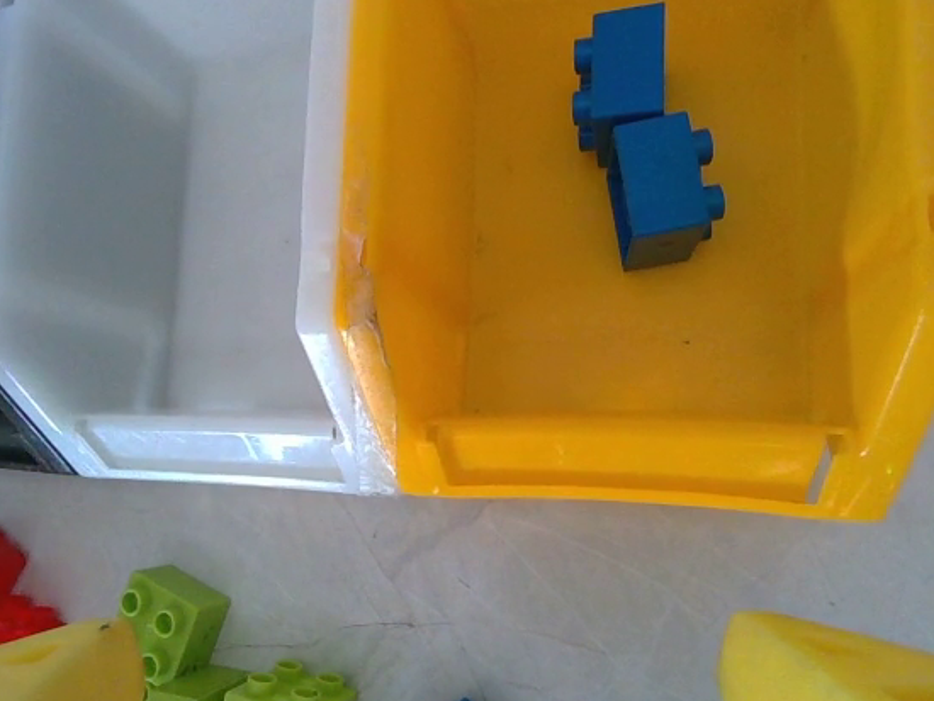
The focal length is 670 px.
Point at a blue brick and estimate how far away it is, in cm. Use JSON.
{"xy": [664, 202], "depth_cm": 17.3}
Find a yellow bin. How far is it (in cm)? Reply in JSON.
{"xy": [770, 372], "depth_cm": 18.9}
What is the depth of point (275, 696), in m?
0.208
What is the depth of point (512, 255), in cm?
21.7
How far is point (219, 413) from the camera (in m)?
0.251
